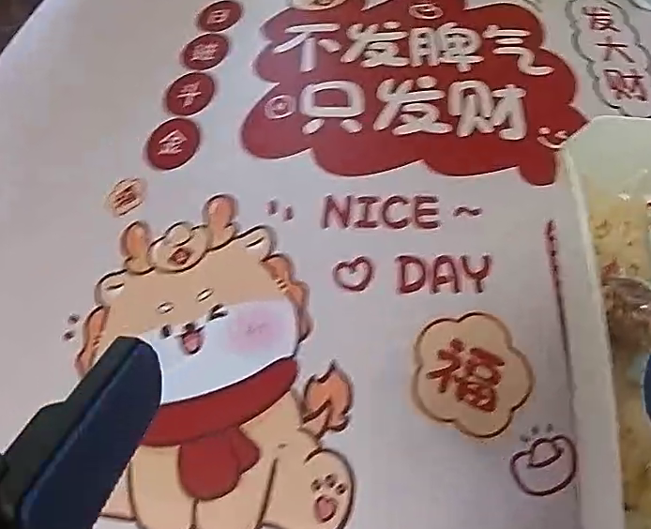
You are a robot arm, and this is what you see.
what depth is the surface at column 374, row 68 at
544 mm
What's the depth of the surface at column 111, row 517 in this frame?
346 mm
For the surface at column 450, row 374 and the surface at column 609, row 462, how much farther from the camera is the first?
116 mm
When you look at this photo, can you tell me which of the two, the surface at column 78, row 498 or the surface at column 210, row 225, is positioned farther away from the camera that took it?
The surface at column 210, row 225
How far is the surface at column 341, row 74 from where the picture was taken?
542 mm
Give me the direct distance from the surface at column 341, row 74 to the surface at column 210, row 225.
205 mm
